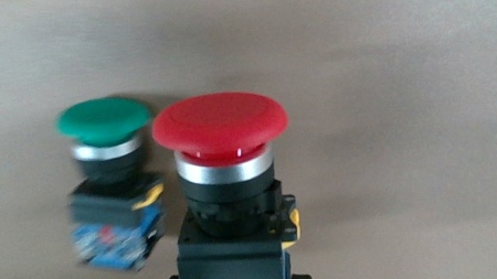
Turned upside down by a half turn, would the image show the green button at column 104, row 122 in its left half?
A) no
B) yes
A
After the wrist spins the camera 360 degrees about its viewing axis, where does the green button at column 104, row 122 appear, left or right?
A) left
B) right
A
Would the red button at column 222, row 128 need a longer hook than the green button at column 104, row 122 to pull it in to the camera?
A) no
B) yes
A
